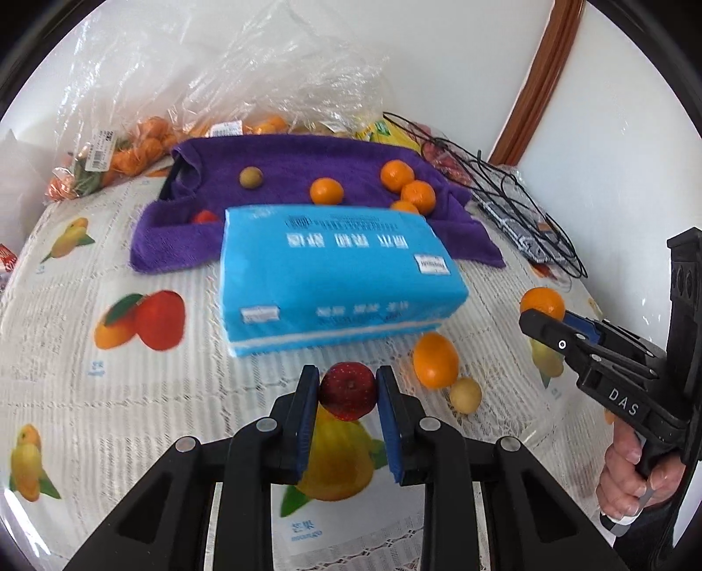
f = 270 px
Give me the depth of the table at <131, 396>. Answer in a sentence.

The camera is separated from the table at <131, 396> by 0.126 metres.

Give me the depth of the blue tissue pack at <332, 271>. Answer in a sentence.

The camera is separated from the blue tissue pack at <332, 271> by 0.145 metres.

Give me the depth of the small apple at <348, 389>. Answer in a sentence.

The camera is separated from the small apple at <348, 389> by 0.104 metres.

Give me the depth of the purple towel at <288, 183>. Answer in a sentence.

The camera is separated from the purple towel at <288, 183> by 0.287 metres.

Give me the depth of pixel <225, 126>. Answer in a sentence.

The camera is separated from pixel <225, 126> by 0.288 metres.

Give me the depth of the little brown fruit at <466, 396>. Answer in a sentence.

The camera is separated from the little brown fruit at <466, 396> by 0.165 metres.

